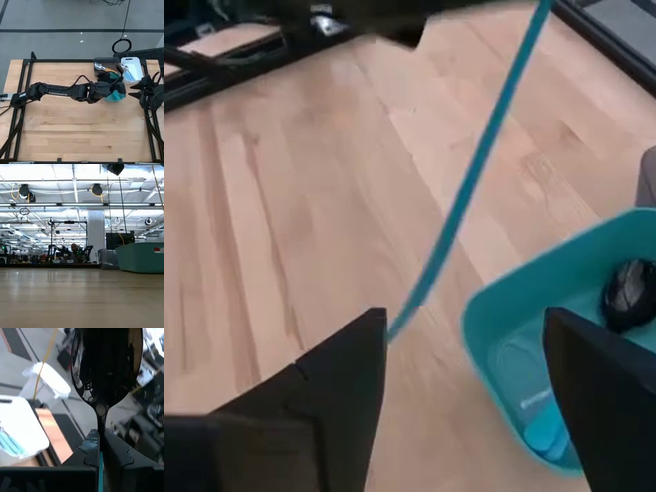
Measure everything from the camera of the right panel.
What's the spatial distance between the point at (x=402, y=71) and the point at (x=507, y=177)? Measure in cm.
Somewhere around 26.1 cm.
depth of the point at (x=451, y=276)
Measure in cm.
45.2 cm from the camera.
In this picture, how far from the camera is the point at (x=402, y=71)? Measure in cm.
65.6 cm.
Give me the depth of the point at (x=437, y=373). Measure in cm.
Looks like 39.9 cm.
